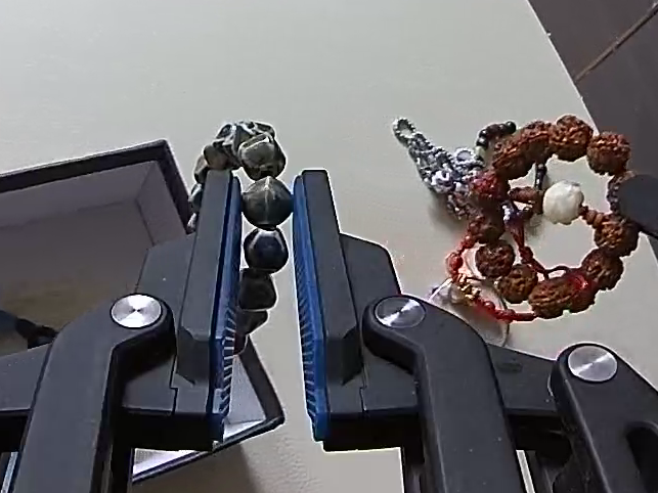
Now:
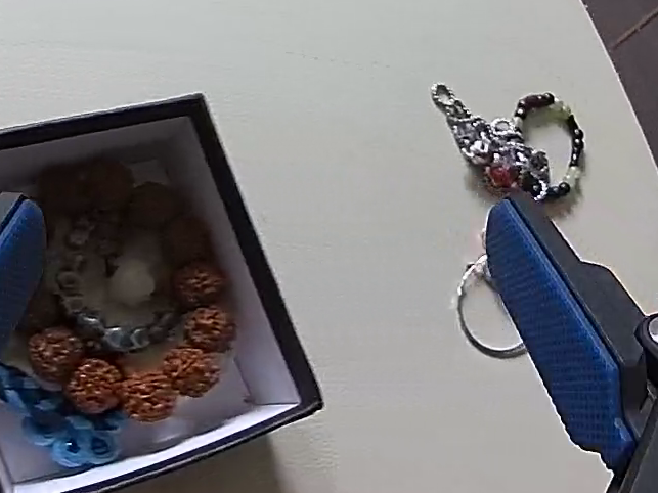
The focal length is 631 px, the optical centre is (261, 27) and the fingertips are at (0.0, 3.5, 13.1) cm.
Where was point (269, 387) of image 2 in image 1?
[238, 405]
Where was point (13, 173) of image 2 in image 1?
[0, 216]
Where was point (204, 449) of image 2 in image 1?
[172, 462]
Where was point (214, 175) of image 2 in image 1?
[180, 213]
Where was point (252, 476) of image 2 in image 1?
[229, 490]
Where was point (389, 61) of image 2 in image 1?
[354, 100]
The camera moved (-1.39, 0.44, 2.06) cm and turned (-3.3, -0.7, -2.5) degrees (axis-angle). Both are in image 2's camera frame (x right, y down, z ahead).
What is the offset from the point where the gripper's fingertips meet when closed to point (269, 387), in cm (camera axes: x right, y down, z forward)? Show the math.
Match in image 1: (238, 405)
Lens distortion: too large to triangulate
Estimated depth ~ 19.4 cm
Right of the camera ~ 0.3 cm
Down from the camera ~ 12.5 cm
From the fingertips = (right, down, depth) - fingertips = (0.3, 12.5, 19.4) - (0.0, 3.5, 13.1) = (0.3, 9.0, 6.3) cm
Would the fingertips close on that exact spot? no
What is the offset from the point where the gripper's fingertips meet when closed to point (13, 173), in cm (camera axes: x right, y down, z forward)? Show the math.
Match in image 1: (0, 216)
Lens distortion: too large to triangulate
Estimated depth ~ 20.4 cm
Right of the camera ~ -8.7 cm
Down from the camera ~ 5.1 cm
From the fingertips = (right, down, depth) - fingertips = (-8.7, 5.1, 20.4) - (0.0, 3.5, 13.1) = (-8.7, 1.6, 7.3) cm
Would the fingertips close on that exact spot? no
